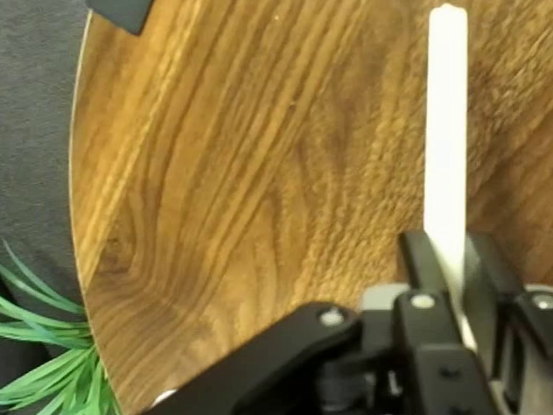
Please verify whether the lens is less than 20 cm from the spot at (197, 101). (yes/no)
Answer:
no
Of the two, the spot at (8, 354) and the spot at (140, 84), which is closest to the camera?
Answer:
the spot at (140, 84)
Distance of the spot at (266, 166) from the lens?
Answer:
31.0 cm
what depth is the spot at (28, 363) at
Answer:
138.3 cm
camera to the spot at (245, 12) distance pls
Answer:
27.8 cm
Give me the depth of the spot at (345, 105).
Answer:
28.4 cm
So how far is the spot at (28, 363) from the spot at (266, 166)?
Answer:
123.6 cm
